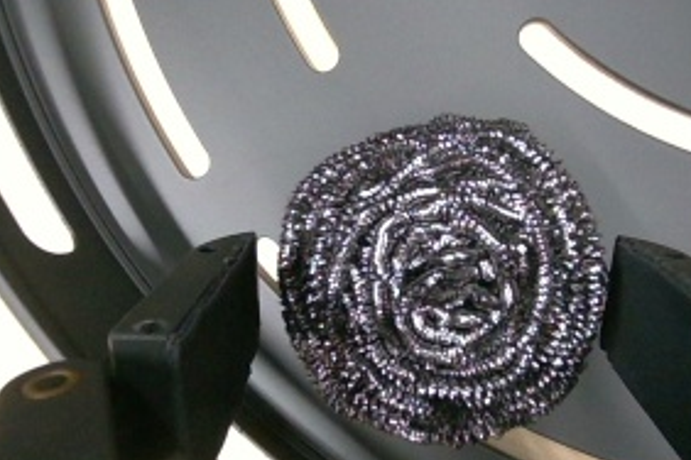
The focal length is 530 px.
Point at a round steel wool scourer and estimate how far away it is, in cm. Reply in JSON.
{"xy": [442, 270], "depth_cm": 7.8}
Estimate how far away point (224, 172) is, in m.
0.13
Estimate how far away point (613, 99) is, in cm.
12.0
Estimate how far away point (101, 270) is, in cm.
12.4
